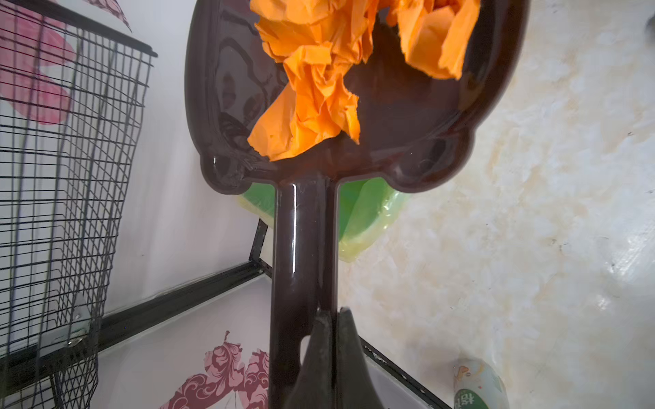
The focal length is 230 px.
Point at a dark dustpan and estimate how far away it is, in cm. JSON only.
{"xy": [421, 115], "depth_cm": 9.3}
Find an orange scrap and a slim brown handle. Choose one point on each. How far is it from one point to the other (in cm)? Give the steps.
Orange scrap: at (317, 34), depth: about 8.6 cm
Slim brown handle: at (305, 206), depth: about 10.1 cm
Gap across the image: about 6.1 cm
Depth gap = 10.1 - 8.6 = 1.5 cm
Distance = sqrt(gap across the image^2 + depth gap^2) = sqrt(6.1^2 + 1.5^2) = 6.3 cm
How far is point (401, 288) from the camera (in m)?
0.400
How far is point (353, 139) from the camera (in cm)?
9.6
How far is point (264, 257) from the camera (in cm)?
54.7
